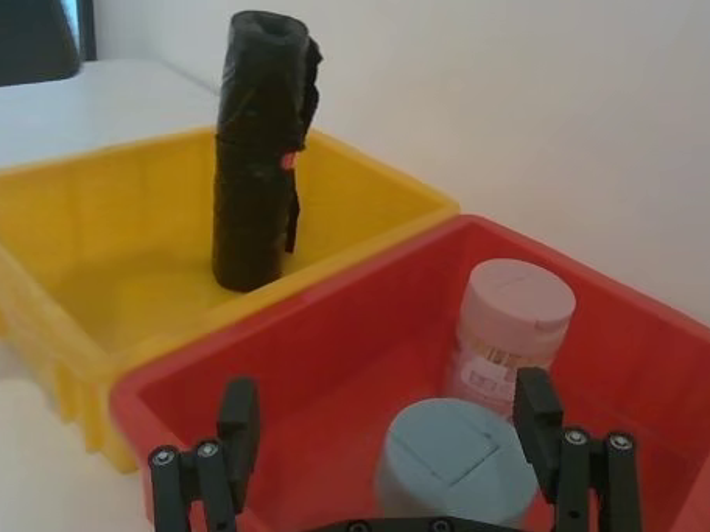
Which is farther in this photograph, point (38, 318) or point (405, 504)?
point (38, 318)

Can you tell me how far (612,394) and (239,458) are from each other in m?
0.25

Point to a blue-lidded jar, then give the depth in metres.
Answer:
(447, 451), 0.193 metres

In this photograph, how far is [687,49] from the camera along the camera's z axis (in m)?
0.33

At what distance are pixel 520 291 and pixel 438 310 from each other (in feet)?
0.33

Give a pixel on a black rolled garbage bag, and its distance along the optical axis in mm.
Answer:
(260, 150), 335 mm

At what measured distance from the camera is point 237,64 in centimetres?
31.1

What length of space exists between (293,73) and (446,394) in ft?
0.59

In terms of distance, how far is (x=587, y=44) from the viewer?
14.69 inches

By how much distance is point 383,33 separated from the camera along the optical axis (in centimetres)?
49.1

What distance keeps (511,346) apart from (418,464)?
102 millimetres

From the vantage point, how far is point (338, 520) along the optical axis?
26.4 centimetres

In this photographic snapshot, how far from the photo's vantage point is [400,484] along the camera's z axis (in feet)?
0.60

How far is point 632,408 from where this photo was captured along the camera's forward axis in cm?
32.7

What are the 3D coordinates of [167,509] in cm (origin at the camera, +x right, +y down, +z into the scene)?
(-4.2, 5.4, 13.6)

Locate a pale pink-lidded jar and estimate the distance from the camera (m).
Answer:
(509,327), 0.269 m

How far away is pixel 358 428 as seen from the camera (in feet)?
1.01

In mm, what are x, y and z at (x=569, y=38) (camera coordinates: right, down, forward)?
(135, -144, 380)

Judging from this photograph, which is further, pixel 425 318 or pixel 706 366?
pixel 425 318

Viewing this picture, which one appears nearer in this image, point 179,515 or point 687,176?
point 179,515
